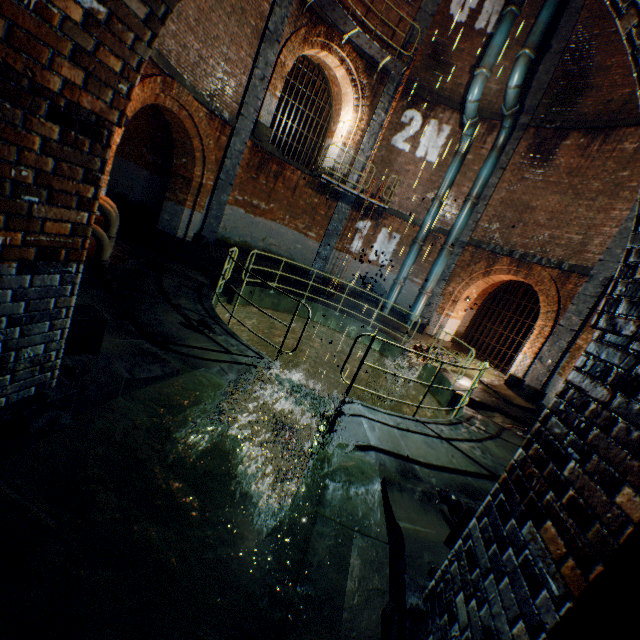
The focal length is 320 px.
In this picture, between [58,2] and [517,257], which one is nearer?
[58,2]

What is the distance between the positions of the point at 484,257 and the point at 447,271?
1551mm

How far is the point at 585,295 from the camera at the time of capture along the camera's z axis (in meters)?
10.2

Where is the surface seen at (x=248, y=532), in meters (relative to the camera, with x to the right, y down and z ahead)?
(-0.62, 1.85, 2.79)

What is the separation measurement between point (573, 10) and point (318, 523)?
17999 mm

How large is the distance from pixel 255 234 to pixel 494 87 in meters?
11.8

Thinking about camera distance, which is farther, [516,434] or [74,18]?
[516,434]

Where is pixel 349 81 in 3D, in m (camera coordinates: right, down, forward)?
(1.24, -9.99, 13.40)

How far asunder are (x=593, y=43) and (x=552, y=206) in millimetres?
5767

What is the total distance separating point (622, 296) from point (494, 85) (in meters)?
16.3

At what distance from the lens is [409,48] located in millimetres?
12688

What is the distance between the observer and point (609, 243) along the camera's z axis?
10.0 m

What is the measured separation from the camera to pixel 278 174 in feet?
44.3

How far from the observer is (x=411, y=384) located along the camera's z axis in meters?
11.7

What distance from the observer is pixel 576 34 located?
11719 mm

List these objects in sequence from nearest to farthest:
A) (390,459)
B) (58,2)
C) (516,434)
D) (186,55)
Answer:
(58,2), (390,459), (516,434), (186,55)

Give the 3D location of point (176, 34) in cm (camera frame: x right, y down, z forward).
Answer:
(-372, -741, 830)

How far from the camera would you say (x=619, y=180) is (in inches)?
413

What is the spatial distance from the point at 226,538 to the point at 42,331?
216 centimetres

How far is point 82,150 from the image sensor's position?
204cm

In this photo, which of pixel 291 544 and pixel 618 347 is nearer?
pixel 618 347

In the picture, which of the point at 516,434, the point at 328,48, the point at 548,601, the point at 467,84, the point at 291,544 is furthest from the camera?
the point at 467,84

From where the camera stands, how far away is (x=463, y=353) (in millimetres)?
16062
